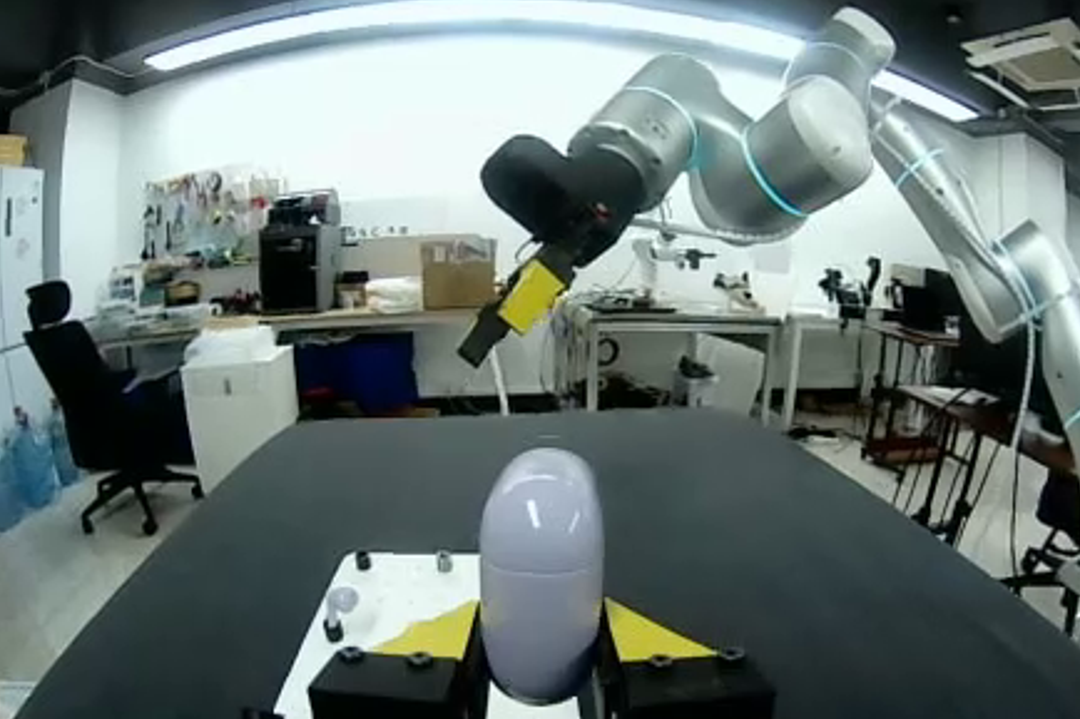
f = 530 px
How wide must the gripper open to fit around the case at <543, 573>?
around 0.024 m
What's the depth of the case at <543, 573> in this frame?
around 0.096 m
